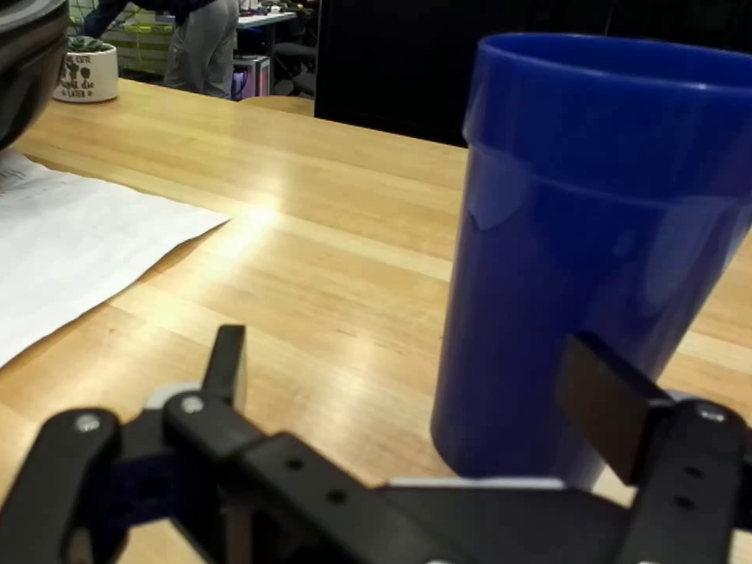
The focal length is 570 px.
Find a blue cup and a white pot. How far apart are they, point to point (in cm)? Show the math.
Blue cup: pixel (634, 134), depth ≈ 13.2 cm
White pot: pixel (88, 75), depth ≈ 68.0 cm
Offset in the image plane ≈ 38.9 cm
Depth offset = 68.0 − 13.2 = 54.8 cm
Total distance = √(offset in the image plane² + depth offset²) = √(38.9² + 54.8²) = 67.2 cm
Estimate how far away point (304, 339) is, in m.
0.29
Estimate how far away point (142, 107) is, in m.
0.69
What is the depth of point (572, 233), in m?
0.15
